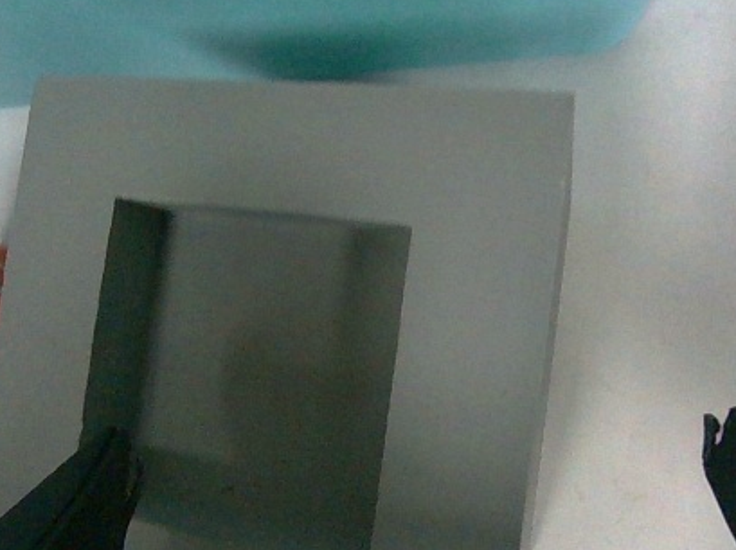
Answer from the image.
**Question:** Along the gripper's forward direction, how far do the fingertips have left to the square-recess cube at [477, 284]?
1) 12 millimeters 2) 27 millimeters 3) 58 millimeters 4) 125 millimeters
**Answer:** 1

**Question:** Tell me the up/down offset of the square-recess cube at [477, 284] relative to the end effector's line of sight in the wrist image.
**Answer:** 17 millimeters up.

**Question:** Operator question: is the square-recess cube at [477, 284] on the right of the gripper?
1) No 2) Yes
**Answer:** 2

